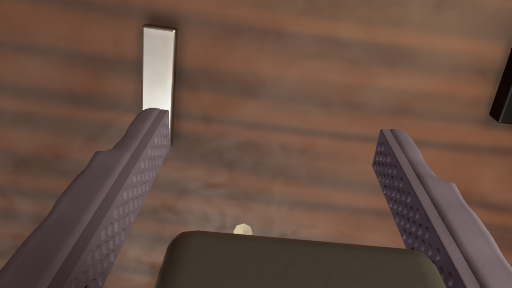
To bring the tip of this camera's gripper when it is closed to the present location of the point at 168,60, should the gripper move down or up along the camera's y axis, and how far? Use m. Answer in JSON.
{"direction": "up", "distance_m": 0.052}

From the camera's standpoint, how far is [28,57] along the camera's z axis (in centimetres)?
29.0

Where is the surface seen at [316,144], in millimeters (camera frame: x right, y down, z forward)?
(43, 0, 307)

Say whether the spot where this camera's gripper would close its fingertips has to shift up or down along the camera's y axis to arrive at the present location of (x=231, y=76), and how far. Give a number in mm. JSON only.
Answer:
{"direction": "up", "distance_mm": 43}

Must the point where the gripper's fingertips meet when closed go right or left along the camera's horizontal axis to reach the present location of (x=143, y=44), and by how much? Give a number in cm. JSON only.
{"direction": "left", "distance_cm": 7.9}

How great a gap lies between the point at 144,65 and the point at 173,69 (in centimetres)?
1.9

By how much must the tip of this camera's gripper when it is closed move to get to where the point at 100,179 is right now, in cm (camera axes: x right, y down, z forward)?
(-4.8, 1.2, -5.3)

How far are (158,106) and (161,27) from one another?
5.3 cm

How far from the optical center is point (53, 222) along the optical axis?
99 mm

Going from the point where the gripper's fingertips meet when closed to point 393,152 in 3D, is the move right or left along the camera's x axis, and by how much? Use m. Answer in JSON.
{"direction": "right", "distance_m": 0.040}

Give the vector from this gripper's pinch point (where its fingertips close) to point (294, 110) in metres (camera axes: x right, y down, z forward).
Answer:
(0.020, -0.021, 0.128)

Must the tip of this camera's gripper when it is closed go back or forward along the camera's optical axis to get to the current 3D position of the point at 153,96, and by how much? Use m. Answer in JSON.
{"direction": "forward", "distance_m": 0.120}

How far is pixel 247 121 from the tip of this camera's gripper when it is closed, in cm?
13.5

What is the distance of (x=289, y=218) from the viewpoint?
335mm

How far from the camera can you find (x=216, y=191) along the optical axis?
1.075 ft

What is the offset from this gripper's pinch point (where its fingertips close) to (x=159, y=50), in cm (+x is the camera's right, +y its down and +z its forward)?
(-6.9, -5.8, 10.7)

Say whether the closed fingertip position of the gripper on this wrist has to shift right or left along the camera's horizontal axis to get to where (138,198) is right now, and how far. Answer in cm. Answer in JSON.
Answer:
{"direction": "left", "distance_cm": 4.2}

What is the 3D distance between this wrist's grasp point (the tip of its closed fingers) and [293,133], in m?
0.137

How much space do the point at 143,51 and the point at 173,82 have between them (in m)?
0.027

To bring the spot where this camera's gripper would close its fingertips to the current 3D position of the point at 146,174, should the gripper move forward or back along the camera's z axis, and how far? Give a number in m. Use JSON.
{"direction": "back", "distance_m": 0.032}
